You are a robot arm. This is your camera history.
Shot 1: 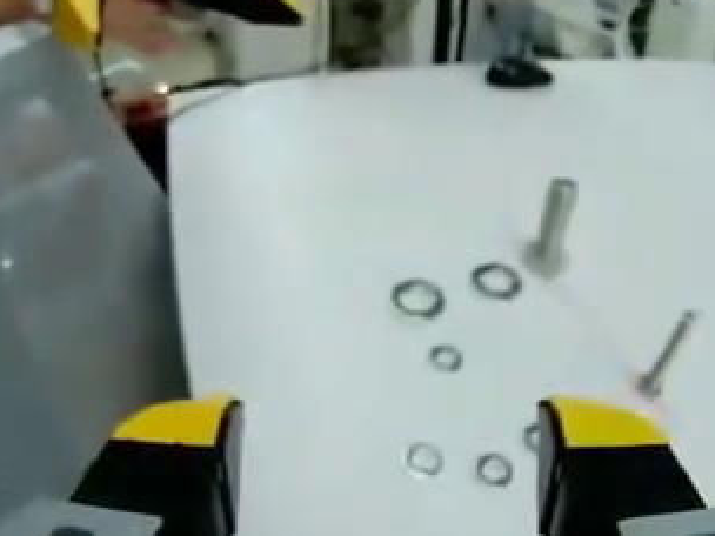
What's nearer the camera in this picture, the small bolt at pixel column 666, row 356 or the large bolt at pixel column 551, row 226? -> The small bolt.
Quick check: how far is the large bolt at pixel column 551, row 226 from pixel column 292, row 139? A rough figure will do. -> ~279 mm.
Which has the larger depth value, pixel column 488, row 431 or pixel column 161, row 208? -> Pixel column 161, row 208.
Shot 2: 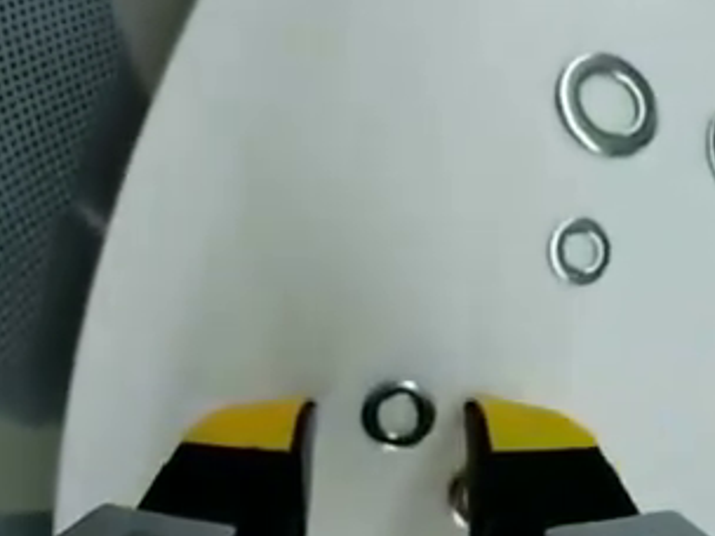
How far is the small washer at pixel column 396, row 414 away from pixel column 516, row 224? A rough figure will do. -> ~62 mm.
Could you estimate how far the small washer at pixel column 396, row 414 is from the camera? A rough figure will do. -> ~131 mm.
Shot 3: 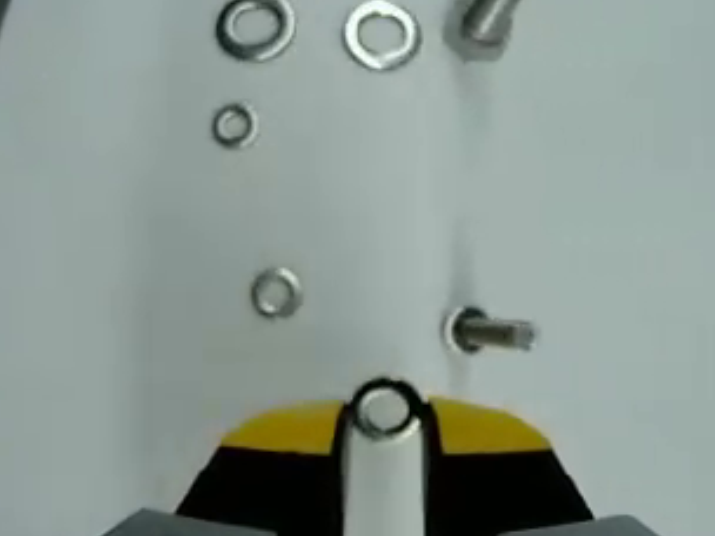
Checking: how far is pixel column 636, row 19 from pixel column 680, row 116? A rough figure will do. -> ~60 mm.
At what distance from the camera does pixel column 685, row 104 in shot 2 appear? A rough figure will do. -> ~136 mm.
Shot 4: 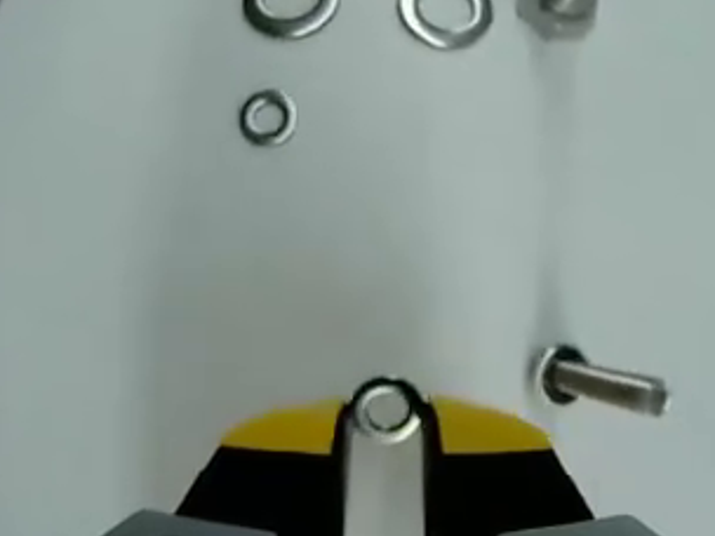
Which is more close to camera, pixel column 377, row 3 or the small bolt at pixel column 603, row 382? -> The small bolt at pixel column 603, row 382.
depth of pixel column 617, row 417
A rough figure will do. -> ~154 mm.
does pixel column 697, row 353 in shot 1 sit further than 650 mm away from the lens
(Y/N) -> N.
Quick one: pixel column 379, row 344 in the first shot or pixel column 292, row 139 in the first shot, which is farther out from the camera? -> Pixel column 292, row 139 in the first shot.
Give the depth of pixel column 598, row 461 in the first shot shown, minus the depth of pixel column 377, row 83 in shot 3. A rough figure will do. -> -120 mm.
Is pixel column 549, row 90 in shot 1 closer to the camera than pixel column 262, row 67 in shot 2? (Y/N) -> N.
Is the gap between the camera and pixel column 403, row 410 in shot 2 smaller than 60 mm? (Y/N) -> N.
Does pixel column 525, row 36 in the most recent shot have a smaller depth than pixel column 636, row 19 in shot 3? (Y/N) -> Y.
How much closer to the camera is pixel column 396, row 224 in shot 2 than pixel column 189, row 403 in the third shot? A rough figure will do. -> 51 mm.
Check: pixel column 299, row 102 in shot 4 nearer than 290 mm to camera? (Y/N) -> Y.
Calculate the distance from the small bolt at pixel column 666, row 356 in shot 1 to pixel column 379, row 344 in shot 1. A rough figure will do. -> ~163 mm.
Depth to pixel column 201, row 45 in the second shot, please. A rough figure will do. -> ~147 mm.
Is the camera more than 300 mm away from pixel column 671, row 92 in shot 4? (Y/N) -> N.
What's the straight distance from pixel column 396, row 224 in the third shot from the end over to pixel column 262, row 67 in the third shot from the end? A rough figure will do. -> ~65 mm.
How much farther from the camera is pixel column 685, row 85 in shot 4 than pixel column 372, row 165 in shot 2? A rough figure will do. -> 25 mm.
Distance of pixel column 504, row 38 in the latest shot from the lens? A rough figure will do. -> ~163 mm.
